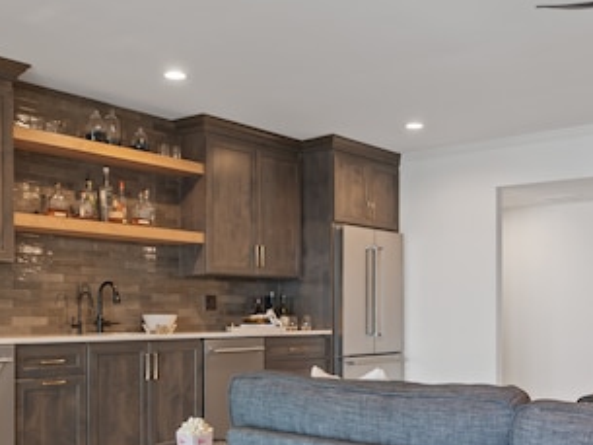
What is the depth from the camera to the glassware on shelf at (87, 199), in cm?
487.9
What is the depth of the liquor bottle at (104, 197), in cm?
490.2
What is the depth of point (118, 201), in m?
5.053
